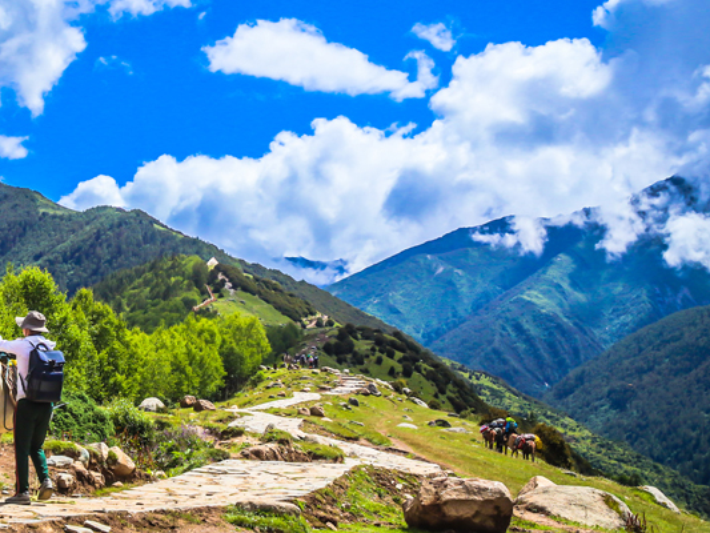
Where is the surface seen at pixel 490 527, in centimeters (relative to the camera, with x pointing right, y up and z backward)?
(302, -582, -1373)

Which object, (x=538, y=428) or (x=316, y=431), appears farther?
(x=538, y=428)

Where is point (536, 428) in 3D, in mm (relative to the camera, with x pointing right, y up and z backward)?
(16647, -14952, -56847)

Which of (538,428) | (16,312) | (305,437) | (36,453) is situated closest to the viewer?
(36,453)

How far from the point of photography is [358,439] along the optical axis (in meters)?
34.5

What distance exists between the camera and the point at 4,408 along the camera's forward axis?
10519 millimetres

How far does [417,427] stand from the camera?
45225 millimetres

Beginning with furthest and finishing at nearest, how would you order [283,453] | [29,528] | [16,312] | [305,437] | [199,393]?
[199,393] > [16,312] > [305,437] > [283,453] > [29,528]

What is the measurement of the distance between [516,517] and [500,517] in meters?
4.34

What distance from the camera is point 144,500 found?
12025 millimetres

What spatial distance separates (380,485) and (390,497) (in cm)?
64

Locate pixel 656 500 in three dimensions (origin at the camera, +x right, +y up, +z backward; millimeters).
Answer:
(15763, -12286, -32613)

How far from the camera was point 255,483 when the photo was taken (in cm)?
1551

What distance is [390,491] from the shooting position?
19.4m

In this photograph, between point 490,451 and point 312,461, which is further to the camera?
point 490,451

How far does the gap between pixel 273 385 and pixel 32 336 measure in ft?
182

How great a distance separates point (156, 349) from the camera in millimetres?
76428

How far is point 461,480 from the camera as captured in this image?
1446cm

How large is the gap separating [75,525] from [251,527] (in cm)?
346

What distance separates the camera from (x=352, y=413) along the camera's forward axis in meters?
48.0

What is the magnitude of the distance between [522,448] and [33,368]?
34214 millimetres

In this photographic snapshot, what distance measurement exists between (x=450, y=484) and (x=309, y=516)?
11.4 feet

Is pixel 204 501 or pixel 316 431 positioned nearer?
pixel 204 501
